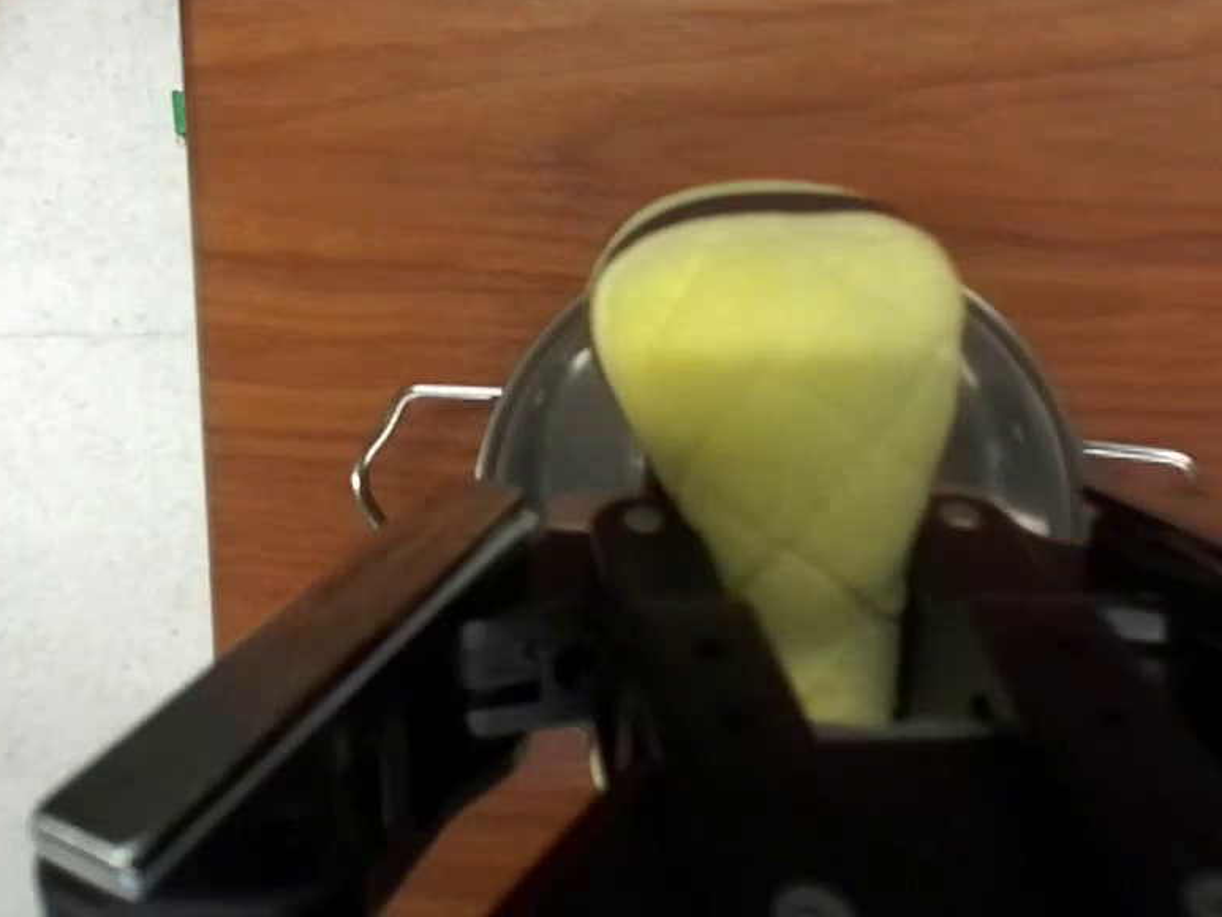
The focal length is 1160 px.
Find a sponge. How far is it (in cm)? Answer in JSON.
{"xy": [773, 298], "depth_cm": 14.0}
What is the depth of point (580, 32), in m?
0.216
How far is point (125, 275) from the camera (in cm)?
103.5
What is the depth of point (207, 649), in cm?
110.8
